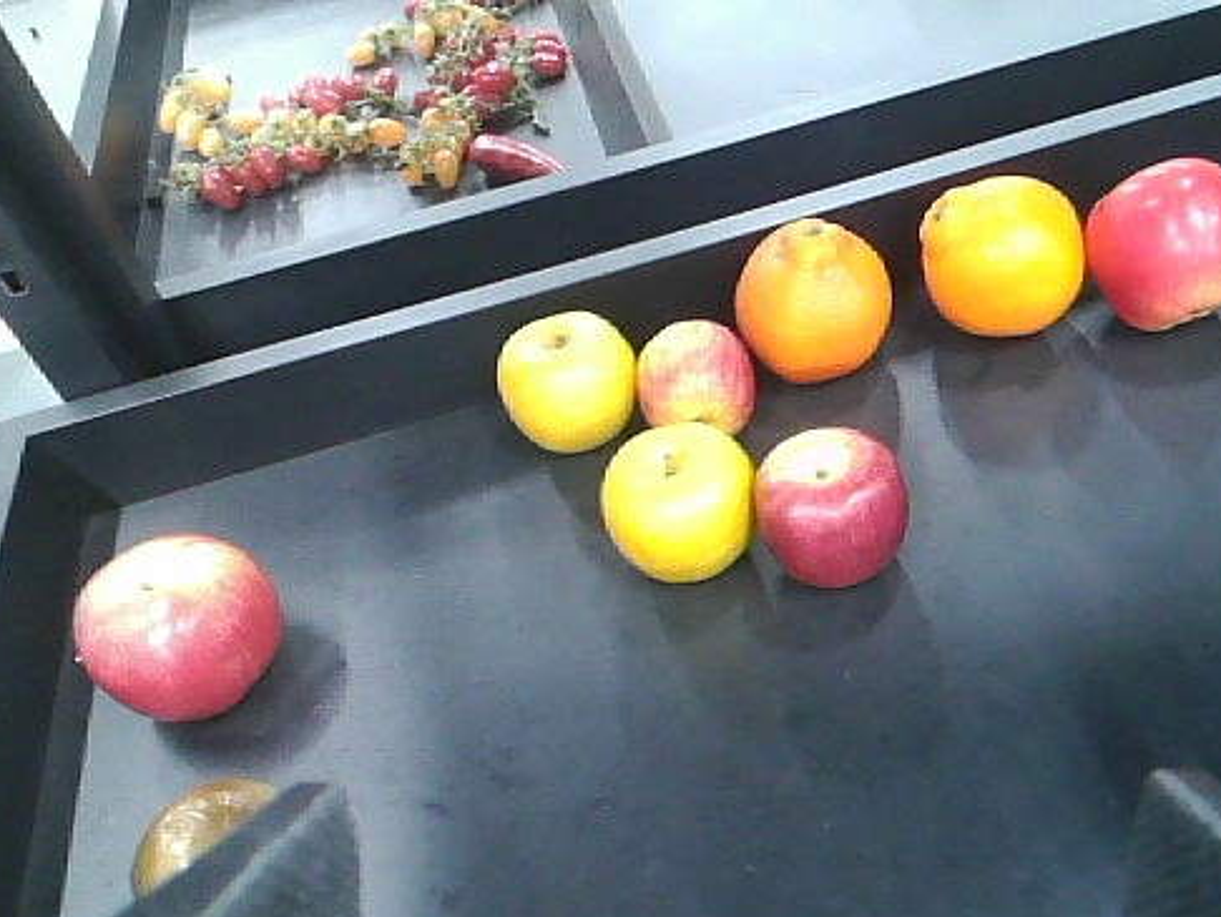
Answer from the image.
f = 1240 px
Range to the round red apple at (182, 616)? 23.7 inches
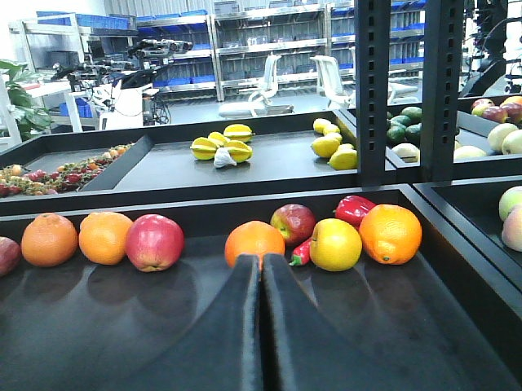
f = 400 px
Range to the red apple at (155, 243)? 25.7 inches
